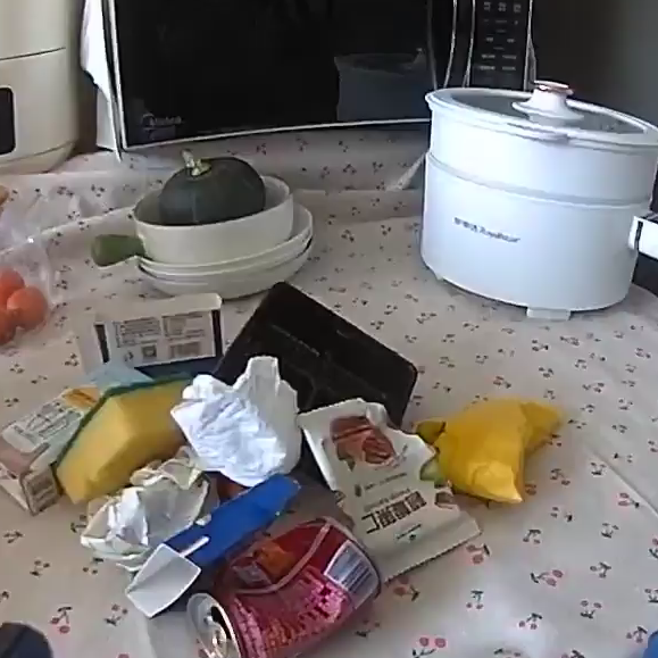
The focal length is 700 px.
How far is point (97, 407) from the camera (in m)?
0.353
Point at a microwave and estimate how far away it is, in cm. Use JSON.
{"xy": [258, 10], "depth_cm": 58.3}
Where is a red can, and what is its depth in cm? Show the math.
Pixel: (308, 580)
Opposite edges: (201, 648), (360, 546)
Apparent span = sqrt((360 - 201)^2 + (648 - 546)^2) = 189 px
Physical span ≈ 9.3 cm
Depth = focal length * physical span / apparent span = 700 * 9.3 / 189 = 34.4 cm
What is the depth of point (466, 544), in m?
0.383
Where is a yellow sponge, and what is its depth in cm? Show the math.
Pixel: (132, 431)
Opposite edges: (100, 401), (142, 465)
Apparent span = sqrt((142 - 100)^2 + (465 - 401)^2) = 77 px
Physical span ≈ 4.0 cm
Depth = focal length * physical span / apparent span = 700 * 4.0 / 77 = 36.4 cm
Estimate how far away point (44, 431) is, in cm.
40.7
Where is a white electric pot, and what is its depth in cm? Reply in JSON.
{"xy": [535, 184], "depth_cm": 54.1}
